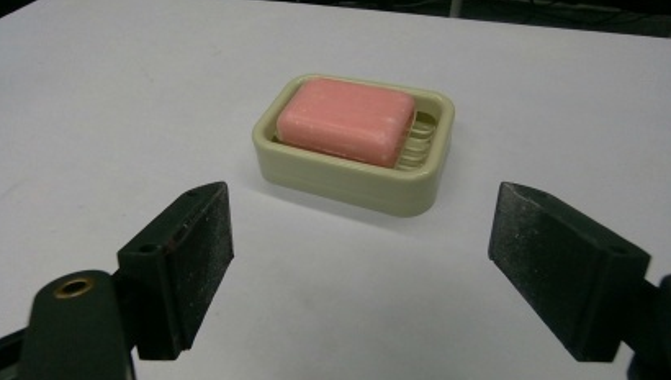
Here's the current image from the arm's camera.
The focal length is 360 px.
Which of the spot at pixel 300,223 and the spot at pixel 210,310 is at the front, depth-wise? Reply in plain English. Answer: Of the spot at pixel 300,223 and the spot at pixel 210,310, the lower depth value goes to the spot at pixel 210,310.
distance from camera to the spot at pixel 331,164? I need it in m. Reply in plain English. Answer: The spot at pixel 331,164 is at a depth of 0.209 meters.
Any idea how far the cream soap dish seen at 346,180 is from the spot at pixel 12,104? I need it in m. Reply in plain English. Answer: The actual distance between the cream soap dish seen at 346,180 and the spot at pixel 12,104 is close to 0.357 meters.
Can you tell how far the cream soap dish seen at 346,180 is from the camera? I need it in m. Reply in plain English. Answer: From the lens, the cream soap dish seen at 346,180 is about 0.214 meters away.
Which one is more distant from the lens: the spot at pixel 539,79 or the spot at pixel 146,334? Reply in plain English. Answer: When the spot at pixel 539,79 and the spot at pixel 146,334 are compared by camera distance, the farther is the spot at pixel 539,79.
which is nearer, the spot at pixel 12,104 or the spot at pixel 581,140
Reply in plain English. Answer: Between the spot at pixel 12,104 and the spot at pixel 581,140, the one that comes first in depth is the spot at pixel 581,140.
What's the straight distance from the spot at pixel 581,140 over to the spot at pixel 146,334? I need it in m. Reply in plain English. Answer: The spot at pixel 581,140 and the spot at pixel 146,334 are 0.280 meters apart.
